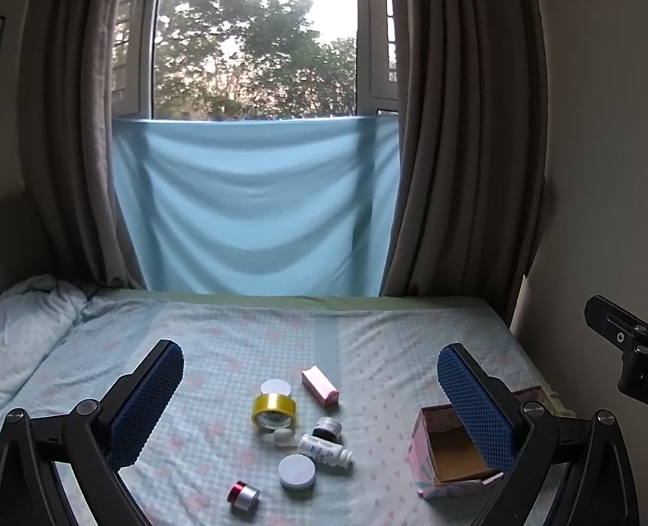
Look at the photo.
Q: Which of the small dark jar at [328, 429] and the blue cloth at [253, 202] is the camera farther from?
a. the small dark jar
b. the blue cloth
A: b. the blue cloth
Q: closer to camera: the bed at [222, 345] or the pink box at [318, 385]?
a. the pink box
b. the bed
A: a. the pink box
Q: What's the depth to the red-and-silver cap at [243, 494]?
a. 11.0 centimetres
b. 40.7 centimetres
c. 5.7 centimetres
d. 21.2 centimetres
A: b. 40.7 centimetres
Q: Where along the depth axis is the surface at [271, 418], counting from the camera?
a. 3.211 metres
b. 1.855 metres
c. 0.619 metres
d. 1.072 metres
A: c. 0.619 metres
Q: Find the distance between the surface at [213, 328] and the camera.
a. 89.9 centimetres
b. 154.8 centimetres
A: a. 89.9 centimetres
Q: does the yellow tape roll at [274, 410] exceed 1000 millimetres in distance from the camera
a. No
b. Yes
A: a. No
